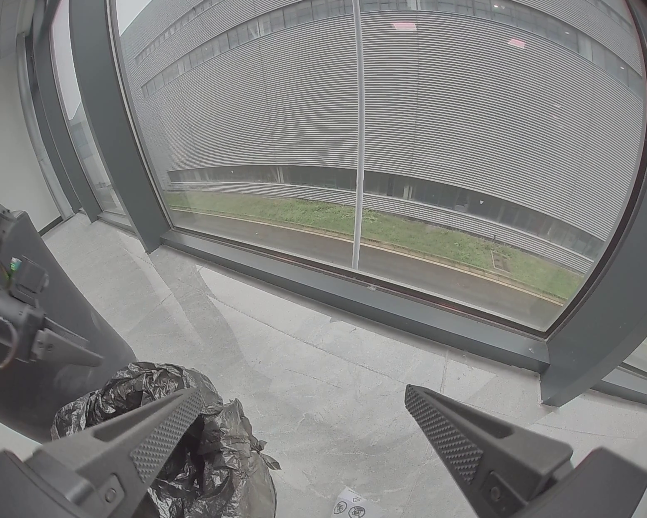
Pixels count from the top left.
[INFO] point column 352, row 190 observed depth (mm): 455
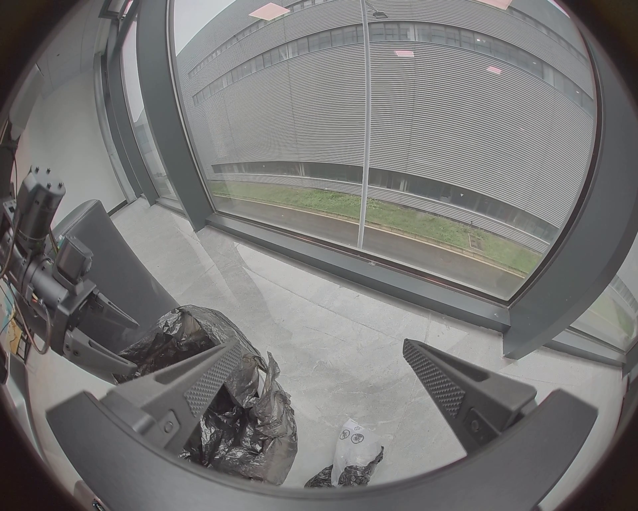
[INFO] point column 167, row 203 observed depth (mm): 1272
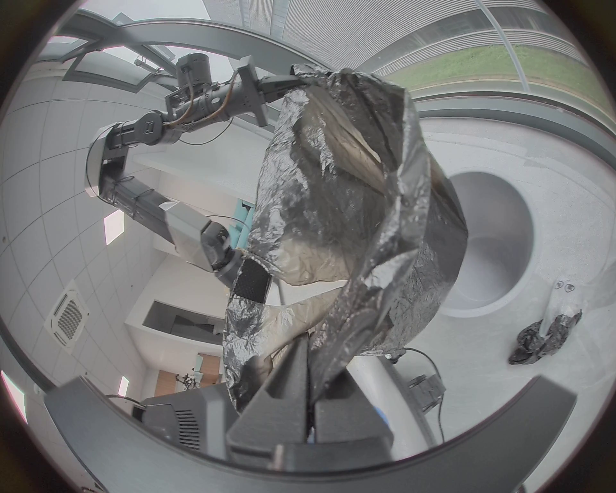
[INFO] point column 446, row 147 observed depth (mm): 421
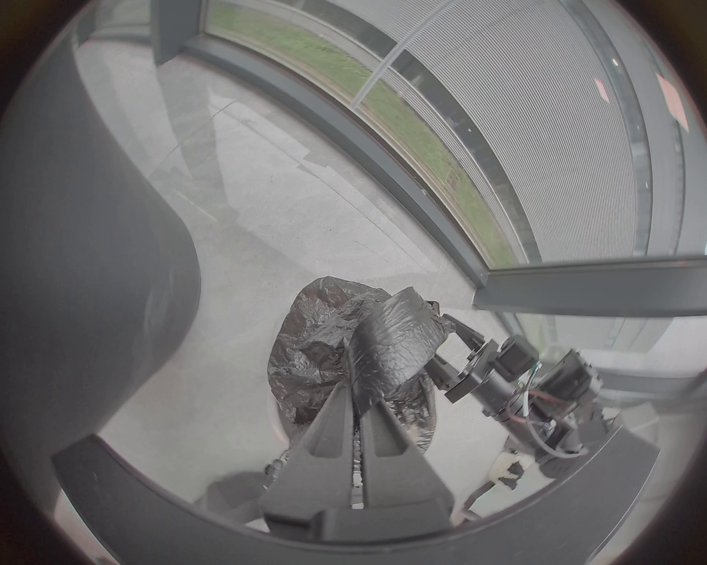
[INFO] point column 459, row 162 observed depth (mm): 452
